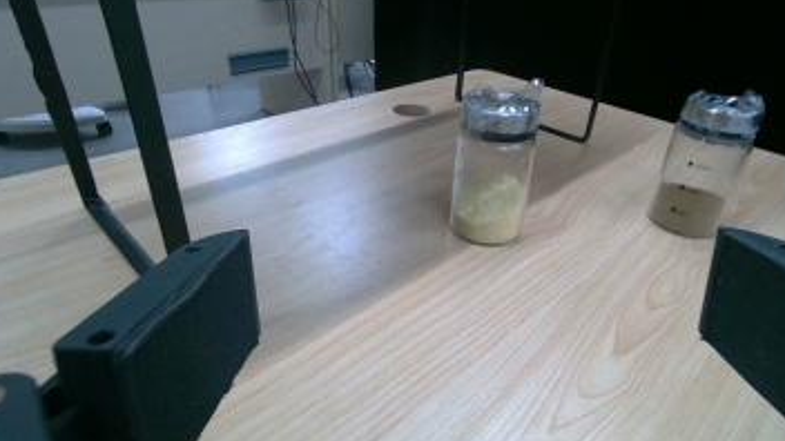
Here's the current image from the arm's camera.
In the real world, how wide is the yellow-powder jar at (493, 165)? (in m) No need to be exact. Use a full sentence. Width-wise, the yellow-powder jar at (493, 165) comes in at 0.06 m.
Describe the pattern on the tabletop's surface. The tabletop has a light wood-grain pattern with wavy lines.
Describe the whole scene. Two clear glass jars with silvery covered tops stand on a light wooden table, one holding pale yellow powder and the other something grayish-brown. Dark gripper jaws reach in from the lower left and right edges. Thin black metal frames stand on the table, and part of a room with hanging cables shows behind it.
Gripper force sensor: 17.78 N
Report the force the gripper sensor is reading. The gripper force sensor reads 17.78 N.
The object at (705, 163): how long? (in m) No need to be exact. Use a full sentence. The maximum extent of the object at (705, 163) is roughly 0.13 m.
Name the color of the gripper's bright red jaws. Black
